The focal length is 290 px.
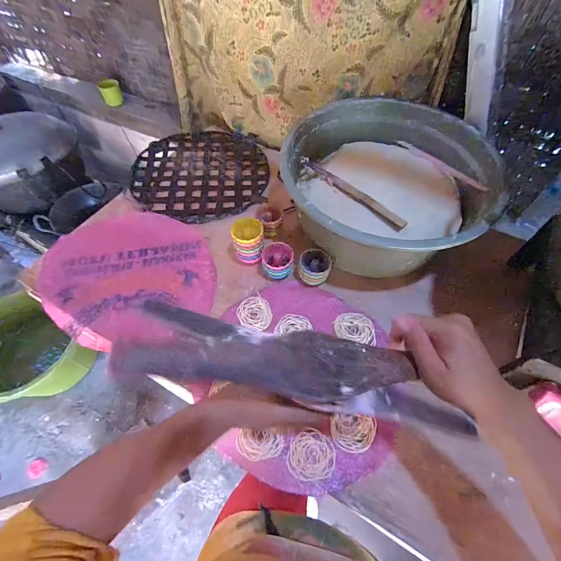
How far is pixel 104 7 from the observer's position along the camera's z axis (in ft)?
3.124

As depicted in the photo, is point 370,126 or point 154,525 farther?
point 154,525

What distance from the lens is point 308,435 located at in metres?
0.449

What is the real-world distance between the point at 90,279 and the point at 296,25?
70.8 cm

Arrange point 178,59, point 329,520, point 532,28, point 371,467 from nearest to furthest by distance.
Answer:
1. point 371,467
2. point 532,28
3. point 178,59
4. point 329,520

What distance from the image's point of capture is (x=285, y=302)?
22.79 inches

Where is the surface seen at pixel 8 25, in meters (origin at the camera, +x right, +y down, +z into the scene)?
(-1.163, -1.090, 1.241)

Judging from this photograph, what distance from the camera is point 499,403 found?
0.863ft

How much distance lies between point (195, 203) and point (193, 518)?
120.4 centimetres

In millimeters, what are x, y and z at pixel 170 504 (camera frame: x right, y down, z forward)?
(-434, 885, 1144)

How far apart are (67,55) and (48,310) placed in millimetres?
1292

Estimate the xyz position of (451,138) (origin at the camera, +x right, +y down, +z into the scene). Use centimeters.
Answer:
(36.3, -30.3, 61.7)

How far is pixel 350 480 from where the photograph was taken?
0.424 metres

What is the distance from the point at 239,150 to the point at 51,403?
4.748 feet

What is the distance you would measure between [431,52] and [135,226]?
2.355ft

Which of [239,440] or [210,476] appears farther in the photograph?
[210,476]

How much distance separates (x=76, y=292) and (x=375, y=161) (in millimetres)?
656

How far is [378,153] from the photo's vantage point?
0.607 meters

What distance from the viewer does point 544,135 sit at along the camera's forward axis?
672mm

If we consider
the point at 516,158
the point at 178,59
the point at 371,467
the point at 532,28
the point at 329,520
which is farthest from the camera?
the point at 329,520

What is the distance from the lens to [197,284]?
0.594 m

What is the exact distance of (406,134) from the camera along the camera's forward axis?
65.8cm

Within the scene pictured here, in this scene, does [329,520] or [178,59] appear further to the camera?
[329,520]
